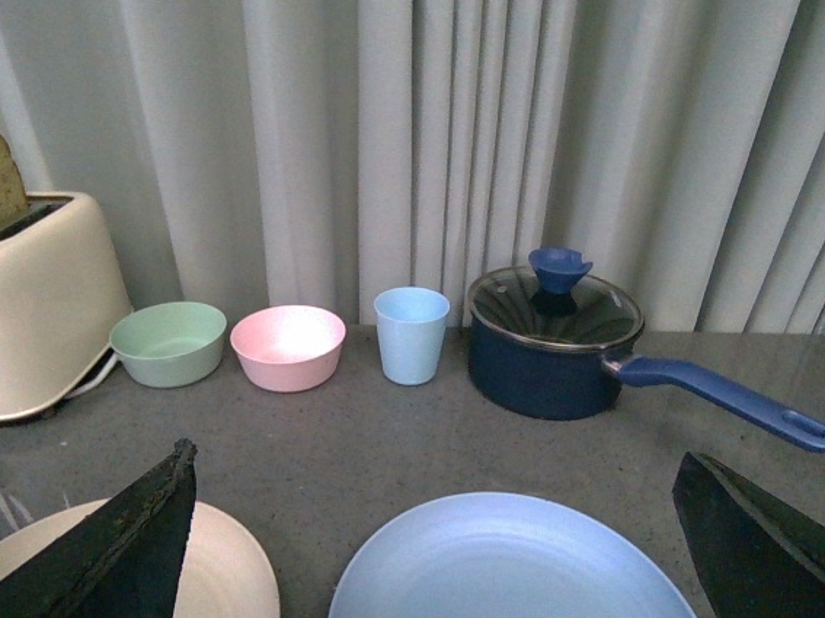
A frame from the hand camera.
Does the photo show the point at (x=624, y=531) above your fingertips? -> nope
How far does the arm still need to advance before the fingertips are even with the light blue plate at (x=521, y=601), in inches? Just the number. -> 6.6
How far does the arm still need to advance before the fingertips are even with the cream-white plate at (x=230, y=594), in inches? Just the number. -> 6.4
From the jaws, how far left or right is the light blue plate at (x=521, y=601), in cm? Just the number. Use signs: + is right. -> 8.3
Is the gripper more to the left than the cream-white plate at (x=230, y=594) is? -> nope
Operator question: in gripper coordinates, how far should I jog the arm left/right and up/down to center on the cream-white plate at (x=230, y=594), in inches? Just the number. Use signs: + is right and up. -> [-4.2, -10.2]
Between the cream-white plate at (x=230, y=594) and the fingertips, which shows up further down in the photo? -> the cream-white plate at (x=230, y=594)
